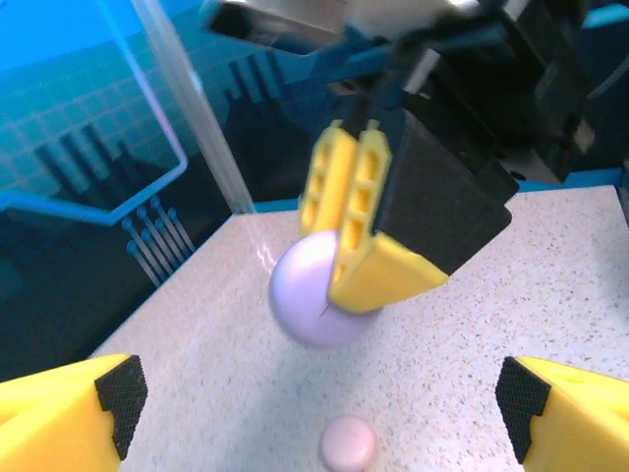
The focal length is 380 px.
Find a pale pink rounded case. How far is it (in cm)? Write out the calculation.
Pixel: (347, 443)
Edges: (320, 443), (376, 443)
Span in pixels = 376 − 320 = 56 px
True span ≈ 4.9 cm
Distance = focal length × true span ÷ span in pixels = 380 × 4.9 ÷ 56 = 33.3 cm
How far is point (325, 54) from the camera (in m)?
0.647
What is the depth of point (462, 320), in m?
0.417
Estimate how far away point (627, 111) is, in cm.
52.1
